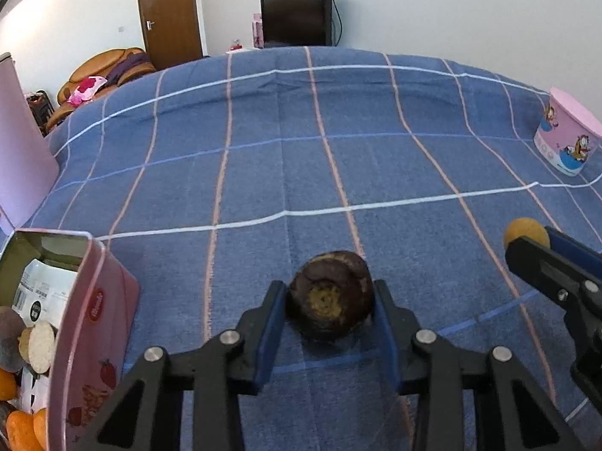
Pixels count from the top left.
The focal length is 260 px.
### How far is the blue checked cloth from me, looking through this camera?
1) 193 millimeters
2) 364 millimeters
3) 687 millimeters
1

### How wide is the dark brown wrinkled fruit at x=331, y=291 where the fingers would close on it?
1) 41 millimeters
2) 58 millimeters
3) 20 millimeters
4) 29 millimeters
1

### Find the depth of the dark brown wrinkled fruit at x=331, y=291.
1) 104 millimeters
2) 228 millimeters
3) 499 millimeters
4) 48 millimeters
1

